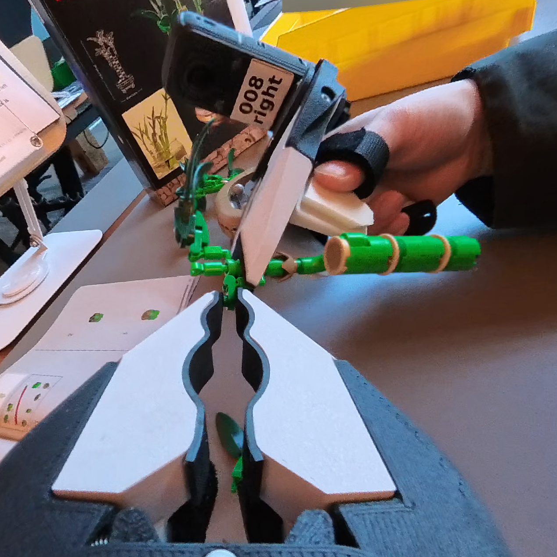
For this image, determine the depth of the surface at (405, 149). That's 216 millimeters.
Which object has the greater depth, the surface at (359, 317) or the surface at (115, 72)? The farther one is the surface at (115, 72).
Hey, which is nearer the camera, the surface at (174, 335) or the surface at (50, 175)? The surface at (174, 335) is closest.
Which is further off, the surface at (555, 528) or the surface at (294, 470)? The surface at (555, 528) lies farther out.
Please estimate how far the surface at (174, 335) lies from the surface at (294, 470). My estimate is 54 millimeters.
